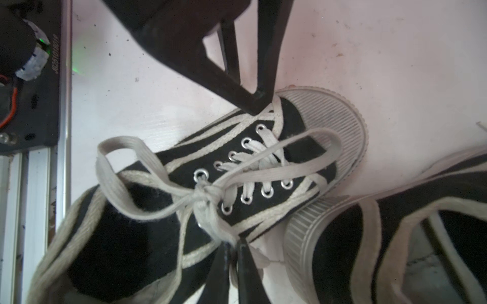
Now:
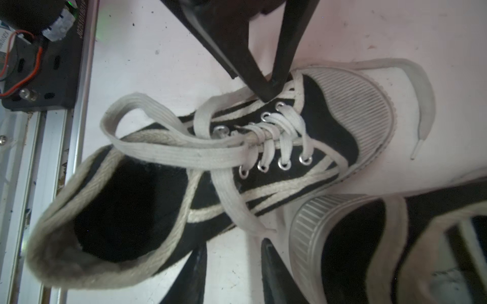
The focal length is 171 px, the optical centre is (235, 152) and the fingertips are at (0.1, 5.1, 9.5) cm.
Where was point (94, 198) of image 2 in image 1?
[87, 241]
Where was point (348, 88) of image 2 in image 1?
[323, 108]
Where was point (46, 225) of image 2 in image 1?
[44, 279]
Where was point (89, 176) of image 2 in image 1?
[78, 221]
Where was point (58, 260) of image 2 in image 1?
out of view
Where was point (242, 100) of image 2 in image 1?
[223, 125]
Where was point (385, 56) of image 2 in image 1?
[352, 62]
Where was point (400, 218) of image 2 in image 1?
[375, 223]
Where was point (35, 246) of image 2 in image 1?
[37, 302]
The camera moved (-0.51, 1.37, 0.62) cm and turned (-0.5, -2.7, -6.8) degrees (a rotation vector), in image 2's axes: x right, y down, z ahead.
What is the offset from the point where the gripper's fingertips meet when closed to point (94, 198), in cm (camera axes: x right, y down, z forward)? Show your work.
In image 1: (87, 241)
Lens distortion: small, but non-square pixels can throw off triangulation
Depth by eye ≈ 9.4 cm
Right of the camera = (x − centre x) × depth ÷ focal length = (94 − 235) × 9.4 ÷ 171 = -7.8 cm
Down from the camera = (y − centre y) × depth ÷ focal length = (198 − 152) × 9.4 ÷ 171 = 2.5 cm
From the fingertips = (right, down, depth) − fingertips = (-7.8, 2.5, 9.4) − (0.1, 5.1, 9.5) = (-7.9, -2.6, -0.1) cm
Between the fingers? no
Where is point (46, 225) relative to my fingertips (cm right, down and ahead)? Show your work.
In image 1: (44, 279)
Lens distortion: small, but non-square pixels can throw off triangulation
Depth by eye ≈ 8.2 cm
Right of the camera ≈ -9.1 cm
Down from the camera ≈ 3.3 cm
From the fingertips = (right, down, depth) − fingertips = (-9.1, 3.3, 8.2) − (0.1, 5.1, 9.5) = (-9.2, -1.8, -1.3) cm
Between the fingers? no
